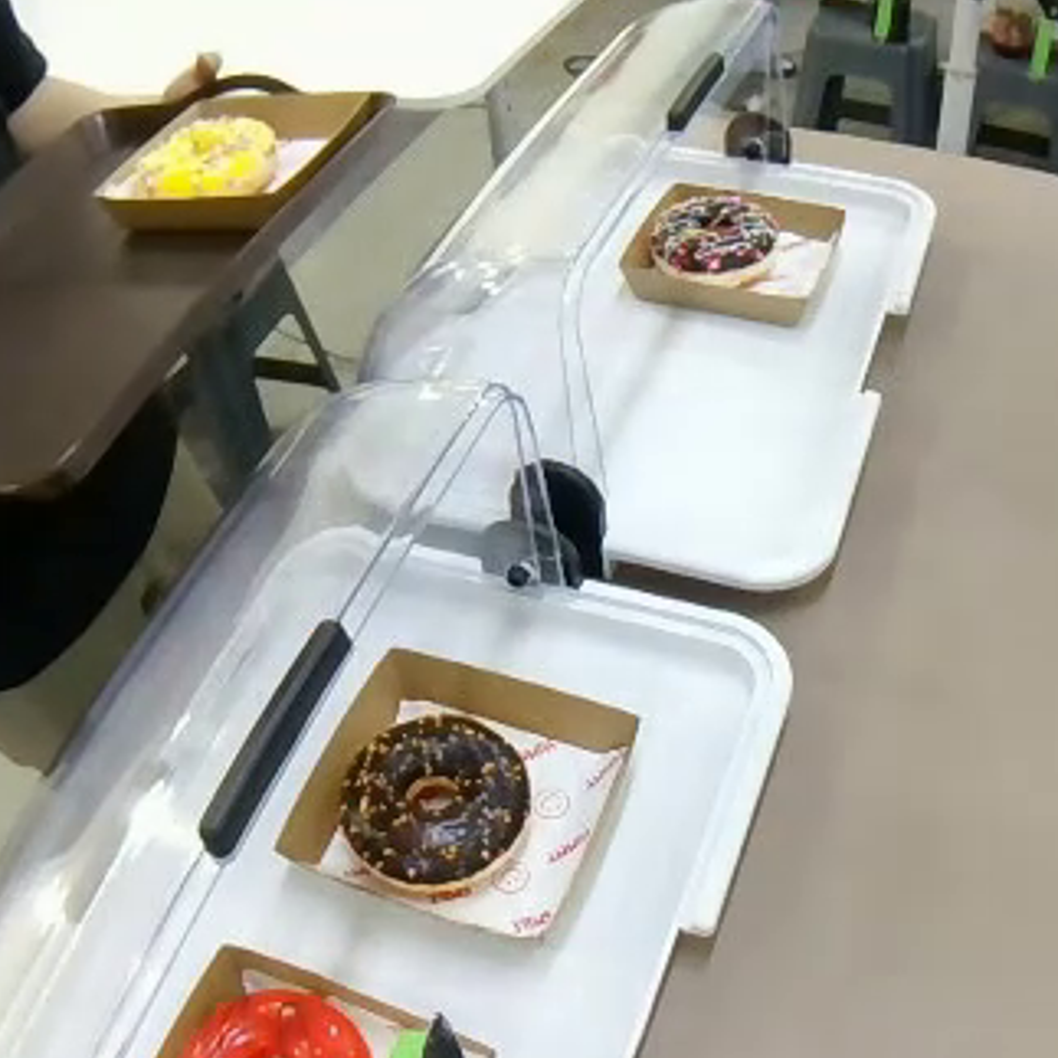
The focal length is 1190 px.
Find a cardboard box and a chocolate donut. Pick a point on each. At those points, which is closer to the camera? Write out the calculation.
Cardboard box: pixel (813, 221), depth ~ 86.9 cm
Chocolate donut: pixel (437, 791), depth ~ 55.9 cm
Comparison: 55.9 < 86.9
Closer to the camera: chocolate donut
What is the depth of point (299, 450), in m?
0.494
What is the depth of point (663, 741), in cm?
60.0
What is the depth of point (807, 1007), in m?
0.527
